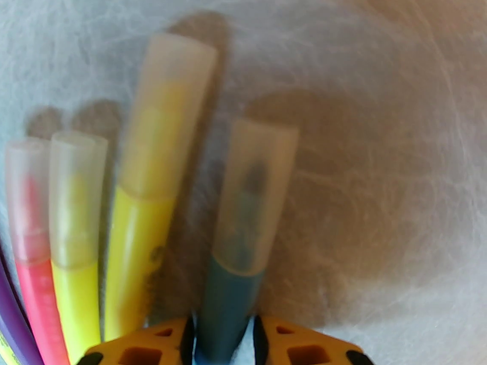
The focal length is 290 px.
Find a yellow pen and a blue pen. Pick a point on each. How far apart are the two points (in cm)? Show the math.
Yellow pen: pixel (178, 65), depth ≈ 6.1 cm
Blue pen: pixel (262, 151), depth ≈ 6.6 cm
Difference across the image ≈ 2.7 cm
Depth difference = 6.6 - 6.1 = 0.5 cm
Straight-line distance = √(difference across the image² + depth difference²) = √(2.7² + 0.5²) = 2.7 cm
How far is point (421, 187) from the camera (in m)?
0.07
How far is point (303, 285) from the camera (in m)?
0.08
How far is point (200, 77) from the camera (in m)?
0.06
